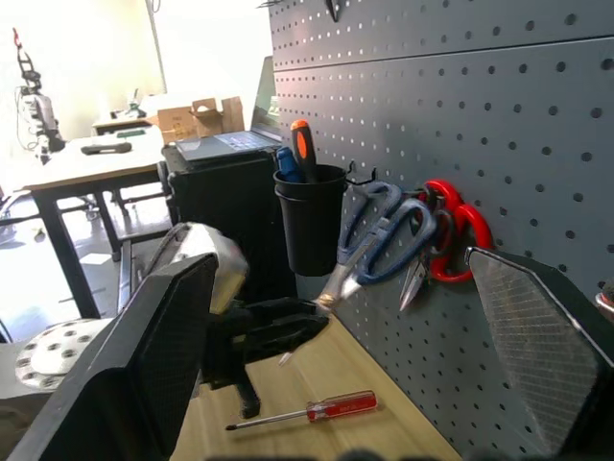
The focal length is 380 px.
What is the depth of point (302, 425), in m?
0.438
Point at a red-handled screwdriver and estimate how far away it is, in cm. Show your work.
Position in the image: (357, 402)
Edges: (228, 430), (376, 398)
Apparent size = √((376 - 228)² + (430 - 398)²) = 151 px
Actual size ≈ 17.9 cm
Depth = focal length × actual size / apparent size = 380 × 17.9 / 151 = 45.0 cm
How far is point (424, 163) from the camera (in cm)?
33.2
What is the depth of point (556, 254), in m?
0.238
